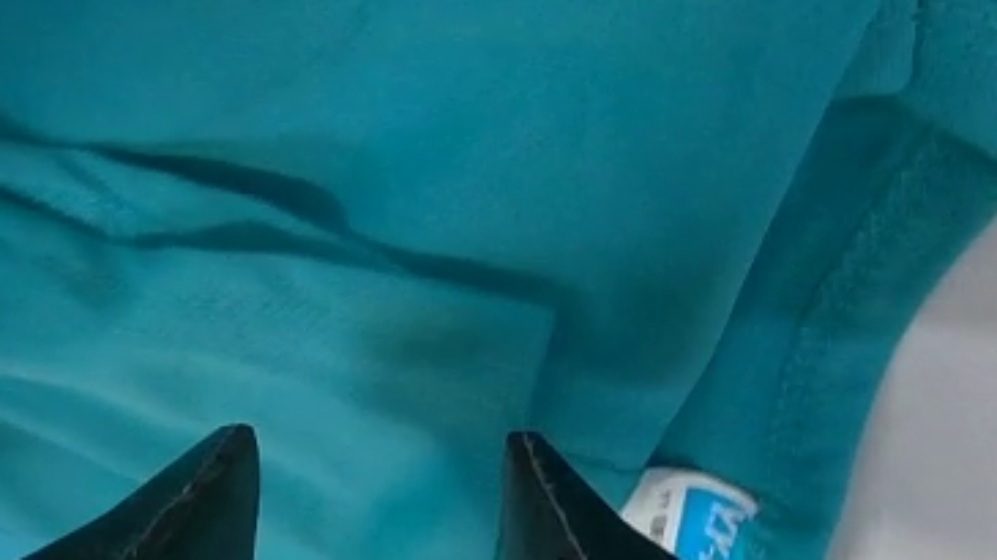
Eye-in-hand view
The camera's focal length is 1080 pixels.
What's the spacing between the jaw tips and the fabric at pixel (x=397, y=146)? My estimate: 4.5 cm.
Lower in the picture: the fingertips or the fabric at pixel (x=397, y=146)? In the picture, the fingertips appear lower than the fabric at pixel (x=397, y=146).
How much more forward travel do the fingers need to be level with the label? Around 0.8 cm to go.
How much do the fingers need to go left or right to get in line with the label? Just about 5.2 cm right.
